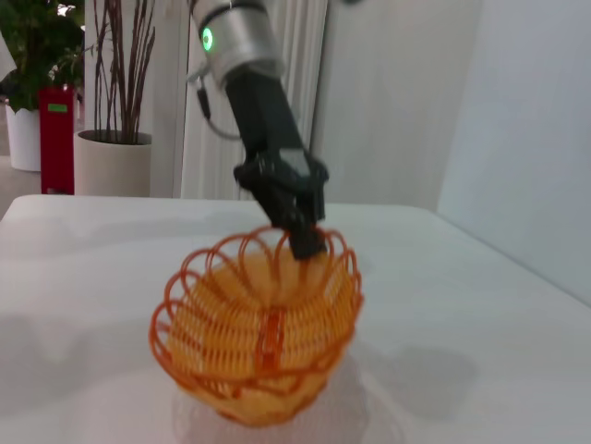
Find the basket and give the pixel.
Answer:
[258,342]

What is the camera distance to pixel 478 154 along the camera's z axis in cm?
78.7

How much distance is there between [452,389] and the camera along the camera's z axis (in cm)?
39.8

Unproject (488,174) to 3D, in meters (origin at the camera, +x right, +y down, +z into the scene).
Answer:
(0.253, -0.066, 0.763)

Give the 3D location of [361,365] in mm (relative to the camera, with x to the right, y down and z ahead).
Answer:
(44, 105, 414)

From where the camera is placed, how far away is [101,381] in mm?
360

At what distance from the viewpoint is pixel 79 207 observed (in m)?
0.69

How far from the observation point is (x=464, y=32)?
83.6cm

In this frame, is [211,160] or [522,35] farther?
[211,160]

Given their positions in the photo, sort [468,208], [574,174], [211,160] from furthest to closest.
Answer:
1. [211,160]
2. [468,208]
3. [574,174]

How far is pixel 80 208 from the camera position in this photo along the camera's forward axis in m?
0.69

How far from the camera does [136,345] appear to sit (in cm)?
40.5

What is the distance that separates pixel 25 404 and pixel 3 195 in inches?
93.07

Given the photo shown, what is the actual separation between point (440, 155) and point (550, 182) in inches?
9.88

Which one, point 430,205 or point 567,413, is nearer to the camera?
point 567,413

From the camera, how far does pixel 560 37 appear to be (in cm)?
64.6

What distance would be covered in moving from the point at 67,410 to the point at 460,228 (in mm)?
622

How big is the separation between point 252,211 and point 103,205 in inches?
7.49
